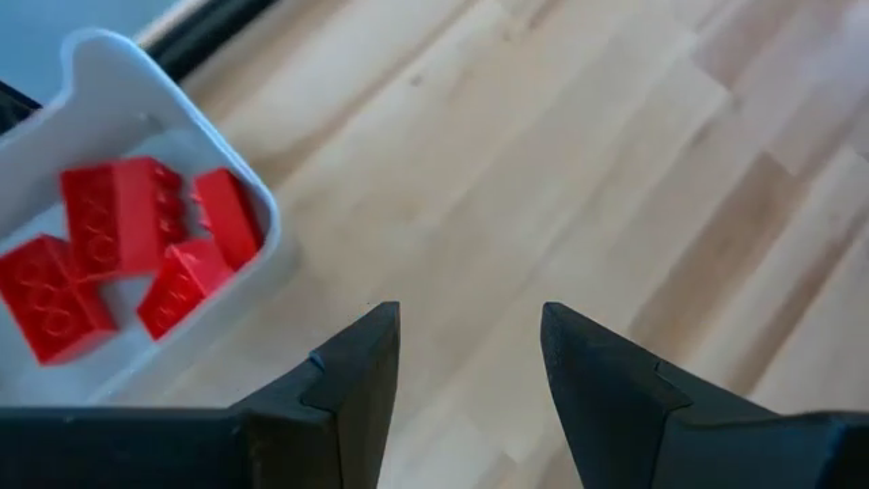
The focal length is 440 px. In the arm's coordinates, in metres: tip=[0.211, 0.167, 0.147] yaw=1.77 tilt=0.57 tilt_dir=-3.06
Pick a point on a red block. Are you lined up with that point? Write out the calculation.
Red block: pixel (56, 304)
Going straight down, the gripper lands at: (435, 338)
Gap right in the picture ≈ -0.206 m
Gap up in the picture ≈ 0.017 m
Picture right, in the arm's axes = (cos(yaw), sin(yaw)) = (cos(1.77), sin(1.77)) = (-0.198, 0.980)
Picture up, in the arm's axes = (-sin(yaw), cos(yaw)) = (-0.980, -0.198)
Move = gap right × picture right + gap up × picture up = -0.206 × (-0.198, 0.980) + 0.017 × (-0.980, -0.198) = (0.024, -0.205) m
Target = tip + move = (0.211, 0.167) + (0.024, -0.205) = (0.235, -0.038) m
Distance to move = √(0.024² + (-0.205)²) = 0.206 m
Lined up (within 0.02 m)? 0.206 ≥ 0.02, so no
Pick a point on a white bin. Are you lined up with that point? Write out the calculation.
White bin: pixel (122, 113)
Going straight down, the gripper lands at: (435, 338)
Gap right in the picture ≈ -0.180 m
Gap up in the picture ≈ 0.125 m
Picture right, in the arm's axes = (cos(yaw), sin(yaw)) = (cos(1.77), sin(1.77)) = (-0.198, 0.980)
Picture up, in the arm's axes = (-sin(yaw), cos(yaw)) = (-0.980, -0.198)
Move = gap right × picture right + gap up × picture up = -0.180 × (-0.198, 0.980) + 0.125 × (-0.980, -0.198) = (-0.087, -0.201) m
Target = tip + move = (0.211, 0.167) + (-0.087, -0.201) = (0.124, -0.034) m
Distance to move = √((-0.087)² + (-0.201)²) = 0.219 m
Lined up (within 0.02 m)? 0.219 ≥ 0.02, so no
